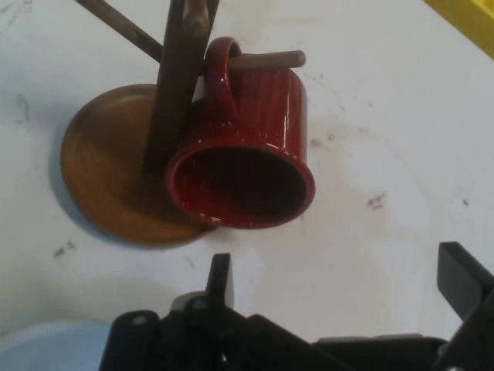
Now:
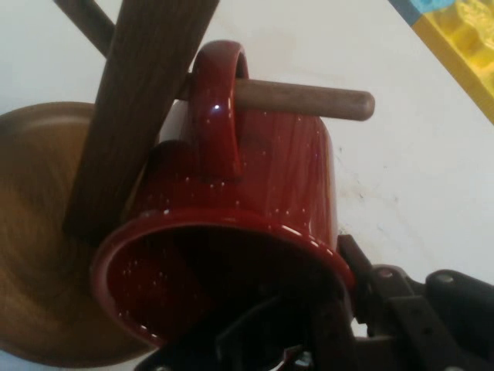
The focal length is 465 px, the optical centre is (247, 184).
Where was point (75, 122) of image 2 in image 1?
[130, 97]
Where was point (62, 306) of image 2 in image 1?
[155, 214]
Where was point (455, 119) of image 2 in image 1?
[421, 27]
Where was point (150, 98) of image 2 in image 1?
[185, 75]
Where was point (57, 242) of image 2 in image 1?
[141, 176]
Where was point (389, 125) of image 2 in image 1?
[363, 45]
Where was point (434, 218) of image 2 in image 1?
[407, 112]
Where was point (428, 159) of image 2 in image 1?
[399, 66]
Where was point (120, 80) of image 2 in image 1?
[167, 69]
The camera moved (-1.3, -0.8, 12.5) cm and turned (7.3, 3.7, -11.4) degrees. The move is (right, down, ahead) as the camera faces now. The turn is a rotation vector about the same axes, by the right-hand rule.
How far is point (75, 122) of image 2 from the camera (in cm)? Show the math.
Match in image 1: (130, 97)
Lens distortion: small
Corrected for the turn = (130, 97) rotated by (-7.3, -3.7, 11.4) degrees = (114, 132)
Shift in x = 114 − 75 = 39 px
Pixels from centre = 114 − 247 = -133 px
Depth = (focal length × move right − pixels from centre × move ahead) / shift = (465 × (-1.3) − (-133) × 12.5) / 39 = (-604.5 − (-1662.5)) / 39 = 1058 / 39 = 27.1 cm
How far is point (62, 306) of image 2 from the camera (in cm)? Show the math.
Match in image 1: (155, 214)
Lens distortion: small
Corrected for the turn = (155, 214) rotated by (-7.3, -3.7, 11.4) degrees = (112, 252)
Shift in y = 252 − 306 = -54 px
Pixels from centre = 252 − 184 = 68 px
Depth = (focal length × move down − pixels from centre × move ahead) / shift = (465 × (-0.8) − 68 × 12.5) / (-54) = (-372 − 850) / (-54) = -1222 / (-54) = 22.6 cm
